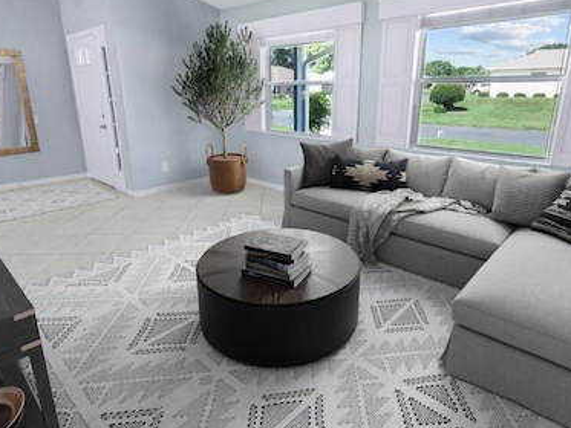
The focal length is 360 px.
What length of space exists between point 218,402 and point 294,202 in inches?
73.4

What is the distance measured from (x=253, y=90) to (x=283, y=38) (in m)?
0.73

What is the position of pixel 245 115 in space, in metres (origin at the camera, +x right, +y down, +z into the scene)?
(-0.52, -1.34, 4.70)

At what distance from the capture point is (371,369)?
5.88 feet

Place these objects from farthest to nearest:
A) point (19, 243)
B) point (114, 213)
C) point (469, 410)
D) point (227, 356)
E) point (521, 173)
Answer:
point (114, 213) > point (19, 243) > point (521, 173) > point (227, 356) > point (469, 410)

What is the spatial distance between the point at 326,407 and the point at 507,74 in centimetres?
282

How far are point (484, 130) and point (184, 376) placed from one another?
4263 millimetres

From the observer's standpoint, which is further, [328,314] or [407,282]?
[407,282]

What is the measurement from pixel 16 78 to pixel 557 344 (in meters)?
5.87

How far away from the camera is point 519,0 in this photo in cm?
255

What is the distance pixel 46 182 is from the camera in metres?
5.03

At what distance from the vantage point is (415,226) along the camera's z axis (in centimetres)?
249

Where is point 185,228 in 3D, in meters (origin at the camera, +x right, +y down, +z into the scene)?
(-0.95, 0.12, 3.50)

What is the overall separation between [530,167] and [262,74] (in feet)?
10.6

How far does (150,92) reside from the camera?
170 inches

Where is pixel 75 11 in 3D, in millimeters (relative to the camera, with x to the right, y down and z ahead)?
(-2615, -2554, 4343)

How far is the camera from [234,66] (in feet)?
13.7

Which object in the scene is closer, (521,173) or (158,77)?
(521,173)

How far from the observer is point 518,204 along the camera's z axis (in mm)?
2328

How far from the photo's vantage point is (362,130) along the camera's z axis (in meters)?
3.76

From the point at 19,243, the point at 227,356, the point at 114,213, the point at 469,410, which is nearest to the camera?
the point at 469,410

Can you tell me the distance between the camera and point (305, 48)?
414 centimetres

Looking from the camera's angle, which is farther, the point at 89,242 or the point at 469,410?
the point at 89,242
